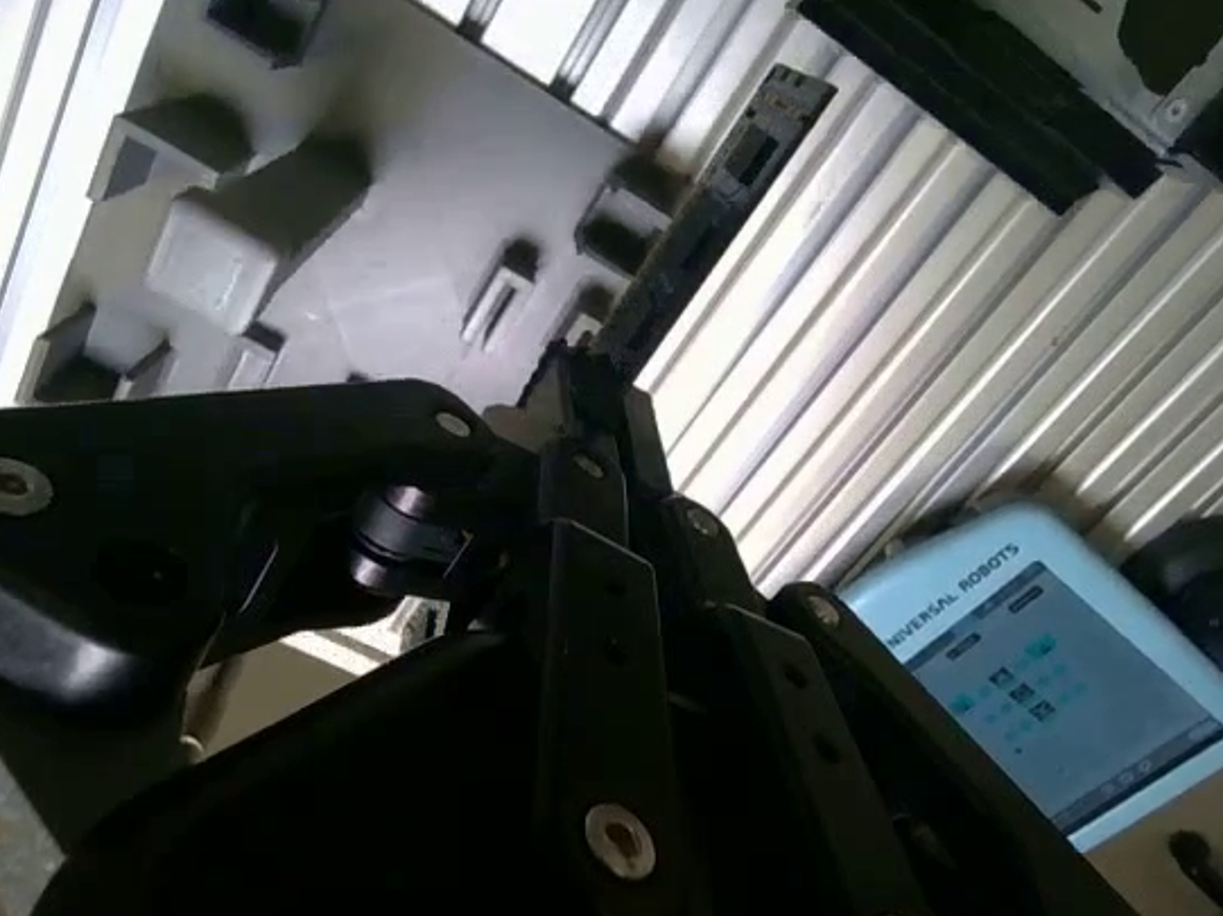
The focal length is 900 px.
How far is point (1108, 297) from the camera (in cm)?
37.2
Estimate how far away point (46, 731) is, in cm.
6.5
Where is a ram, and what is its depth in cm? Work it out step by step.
Pixel: (715, 193)
Endpoints: (611, 354), (807, 75)
Size in the image = √((807 − 611)² + (354 − 75)²) = 341 px
True size ≈ 5.6 cm
Depth = focal length × true size / size in the image = 900 × 5.6 / 341 = 14.8 cm
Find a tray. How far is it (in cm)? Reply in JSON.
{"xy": [412, 163], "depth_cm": 34.2}
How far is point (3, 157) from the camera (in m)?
0.346
